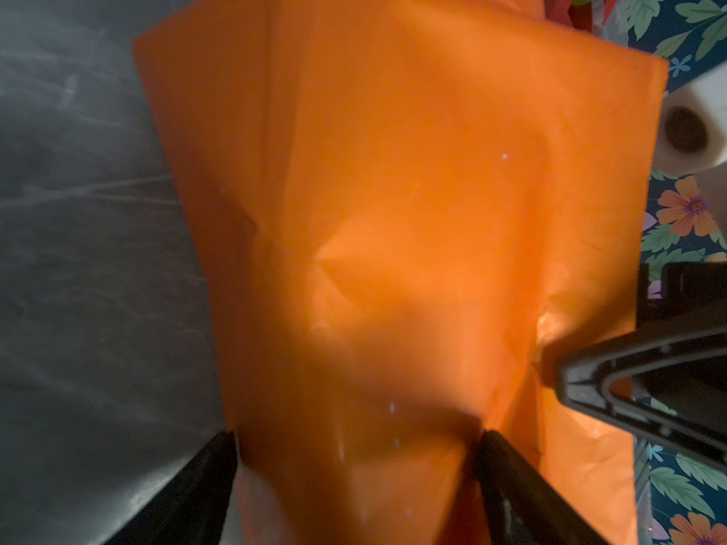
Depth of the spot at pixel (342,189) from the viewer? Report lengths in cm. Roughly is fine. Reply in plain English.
7 cm or so.
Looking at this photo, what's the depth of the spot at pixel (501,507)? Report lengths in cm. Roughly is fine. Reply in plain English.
Estimated at 8 cm.
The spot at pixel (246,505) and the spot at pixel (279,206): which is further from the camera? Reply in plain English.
The more distant is the spot at pixel (246,505).
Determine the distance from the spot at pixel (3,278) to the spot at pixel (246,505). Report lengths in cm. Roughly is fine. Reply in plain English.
Estimated: 9 cm.
